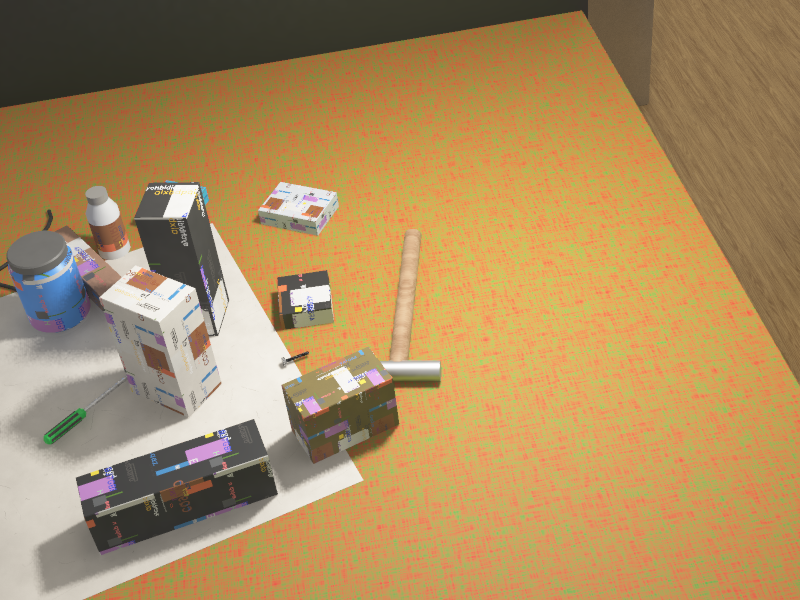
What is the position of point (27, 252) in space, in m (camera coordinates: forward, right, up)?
(1.612, -0.500, 0.064)

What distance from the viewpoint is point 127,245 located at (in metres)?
1.78

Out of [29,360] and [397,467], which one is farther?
[29,360]

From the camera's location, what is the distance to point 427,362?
4.994 ft

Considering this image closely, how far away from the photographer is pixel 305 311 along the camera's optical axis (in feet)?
5.29

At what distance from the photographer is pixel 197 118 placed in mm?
2043

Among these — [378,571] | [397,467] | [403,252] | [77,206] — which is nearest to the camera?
[378,571]

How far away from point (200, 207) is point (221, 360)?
0.676ft

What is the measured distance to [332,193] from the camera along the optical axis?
1803 millimetres

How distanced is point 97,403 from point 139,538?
0.24 meters

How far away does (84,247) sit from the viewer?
1.75m

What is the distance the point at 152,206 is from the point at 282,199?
31.8 cm

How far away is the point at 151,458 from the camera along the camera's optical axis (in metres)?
1.39

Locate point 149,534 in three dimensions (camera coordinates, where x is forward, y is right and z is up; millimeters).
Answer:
(1384, -289, -270)

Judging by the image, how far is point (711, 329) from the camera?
1.55 m

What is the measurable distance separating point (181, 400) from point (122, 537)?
203 millimetres

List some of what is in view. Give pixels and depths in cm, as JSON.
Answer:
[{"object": "screwdriver", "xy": [75, 417], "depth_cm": 152.6}]

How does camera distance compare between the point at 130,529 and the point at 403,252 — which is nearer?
the point at 130,529
